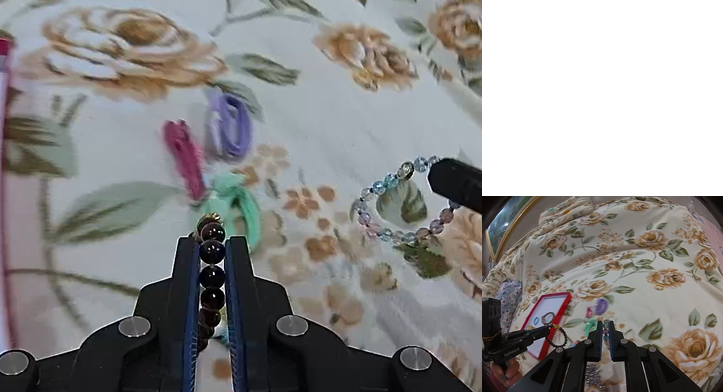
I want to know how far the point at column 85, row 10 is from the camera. The camera is 291mm from the point at column 85, row 10.
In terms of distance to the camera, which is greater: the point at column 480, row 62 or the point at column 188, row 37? The more distant is the point at column 480, row 62.
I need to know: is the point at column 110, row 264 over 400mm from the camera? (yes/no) no
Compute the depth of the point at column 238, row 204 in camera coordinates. The point at column 238, row 204 sits about 253mm away.
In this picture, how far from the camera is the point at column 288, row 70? About 349mm.
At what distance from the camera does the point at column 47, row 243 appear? Close to 196mm.
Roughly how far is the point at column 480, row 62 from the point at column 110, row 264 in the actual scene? Estimated: 609mm.
